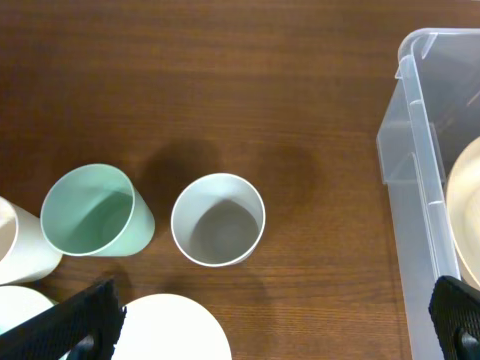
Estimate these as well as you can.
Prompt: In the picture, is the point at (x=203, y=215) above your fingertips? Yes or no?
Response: yes

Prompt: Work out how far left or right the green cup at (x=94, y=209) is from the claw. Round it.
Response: left: 19 centimeters

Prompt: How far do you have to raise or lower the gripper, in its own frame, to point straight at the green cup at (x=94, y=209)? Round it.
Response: down: 10 centimeters

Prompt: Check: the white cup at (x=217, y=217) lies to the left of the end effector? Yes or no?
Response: yes

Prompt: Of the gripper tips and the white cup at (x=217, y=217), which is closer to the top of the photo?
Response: the white cup at (x=217, y=217)

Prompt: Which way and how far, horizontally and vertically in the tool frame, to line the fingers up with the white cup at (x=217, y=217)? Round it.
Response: left: 7 centimeters, then down: 12 centimeters

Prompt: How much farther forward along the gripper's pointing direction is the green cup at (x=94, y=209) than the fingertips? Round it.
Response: 21 centimeters

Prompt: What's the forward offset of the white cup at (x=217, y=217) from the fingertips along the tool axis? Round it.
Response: 23 centimeters

